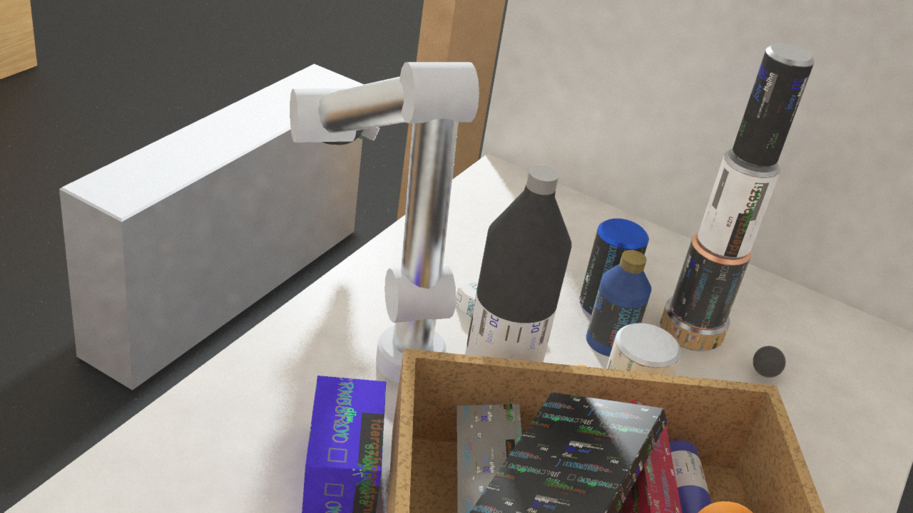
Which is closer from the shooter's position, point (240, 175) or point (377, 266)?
point (377, 266)

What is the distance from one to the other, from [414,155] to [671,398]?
37.4cm

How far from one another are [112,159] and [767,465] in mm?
2203

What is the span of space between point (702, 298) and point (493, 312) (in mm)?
332

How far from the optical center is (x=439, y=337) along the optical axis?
1.215 metres

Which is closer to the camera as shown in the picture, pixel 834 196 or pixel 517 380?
pixel 517 380

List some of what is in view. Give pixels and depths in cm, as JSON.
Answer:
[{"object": "bottle", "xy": [521, 274], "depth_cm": 102.9}]

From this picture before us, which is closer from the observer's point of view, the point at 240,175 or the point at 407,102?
the point at 407,102

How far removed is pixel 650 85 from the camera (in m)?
1.457

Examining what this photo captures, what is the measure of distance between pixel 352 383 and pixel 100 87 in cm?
235.9

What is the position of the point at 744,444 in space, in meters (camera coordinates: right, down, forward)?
(0.317, 0.208, 1.129)

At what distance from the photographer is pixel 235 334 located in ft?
7.532

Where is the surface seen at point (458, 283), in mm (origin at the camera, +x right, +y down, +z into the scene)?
(3, 36, 1365)

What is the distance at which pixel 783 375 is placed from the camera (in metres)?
1.300

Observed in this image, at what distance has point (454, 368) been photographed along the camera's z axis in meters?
1.060

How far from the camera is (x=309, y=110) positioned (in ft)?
3.749

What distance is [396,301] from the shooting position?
1128 millimetres

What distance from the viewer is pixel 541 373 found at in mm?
1066
